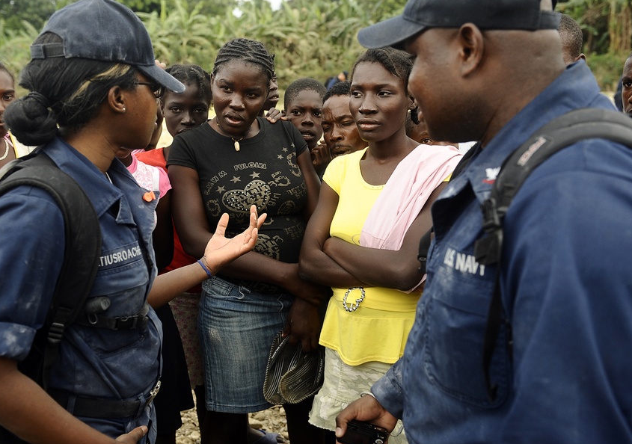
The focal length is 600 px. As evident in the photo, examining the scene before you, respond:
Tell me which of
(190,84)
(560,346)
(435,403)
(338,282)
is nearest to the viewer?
(560,346)

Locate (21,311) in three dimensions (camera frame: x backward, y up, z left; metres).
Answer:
(-1.48, -0.22, 0.74)

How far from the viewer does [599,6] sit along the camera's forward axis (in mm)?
18122

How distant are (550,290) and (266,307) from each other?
2069 millimetres

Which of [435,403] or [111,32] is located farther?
[111,32]

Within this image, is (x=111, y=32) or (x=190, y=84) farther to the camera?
(x=190, y=84)

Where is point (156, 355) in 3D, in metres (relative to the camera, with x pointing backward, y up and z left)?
(-1.95, -0.44, 0.52)

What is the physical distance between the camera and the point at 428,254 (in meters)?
1.62

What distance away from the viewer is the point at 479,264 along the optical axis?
126cm

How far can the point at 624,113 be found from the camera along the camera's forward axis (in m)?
1.26

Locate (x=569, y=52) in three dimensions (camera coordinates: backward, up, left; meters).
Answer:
(-3.64, 1.02, -1.52)

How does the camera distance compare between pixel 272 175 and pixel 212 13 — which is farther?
pixel 212 13

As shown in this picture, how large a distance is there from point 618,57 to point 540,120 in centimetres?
1834

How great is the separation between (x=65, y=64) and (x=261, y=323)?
1634mm

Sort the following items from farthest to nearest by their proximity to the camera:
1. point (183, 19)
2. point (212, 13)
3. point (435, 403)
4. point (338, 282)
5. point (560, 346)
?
point (212, 13), point (183, 19), point (338, 282), point (435, 403), point (560, 346)

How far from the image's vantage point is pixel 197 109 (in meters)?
3.64

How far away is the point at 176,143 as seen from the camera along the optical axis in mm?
3014

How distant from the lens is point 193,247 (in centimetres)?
287

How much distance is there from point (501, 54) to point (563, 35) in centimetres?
265

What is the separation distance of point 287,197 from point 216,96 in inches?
25.6

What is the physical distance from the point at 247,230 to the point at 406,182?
0.73m

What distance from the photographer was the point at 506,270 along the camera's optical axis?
1166mm

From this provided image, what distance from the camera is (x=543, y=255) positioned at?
1045mm
